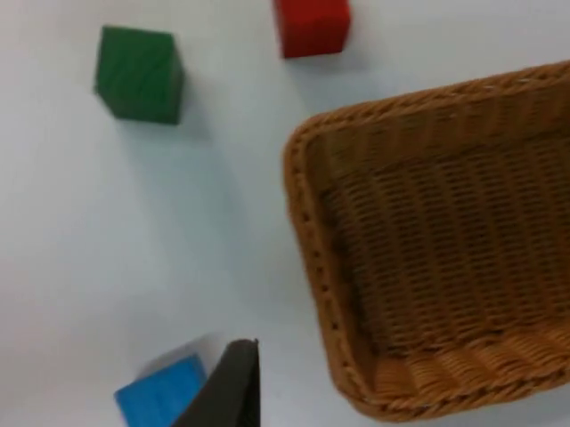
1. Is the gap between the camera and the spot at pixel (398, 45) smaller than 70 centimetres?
yes
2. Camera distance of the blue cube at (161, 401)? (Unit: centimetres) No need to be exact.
34 centimetres
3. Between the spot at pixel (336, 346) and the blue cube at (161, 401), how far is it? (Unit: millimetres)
114 millimetres
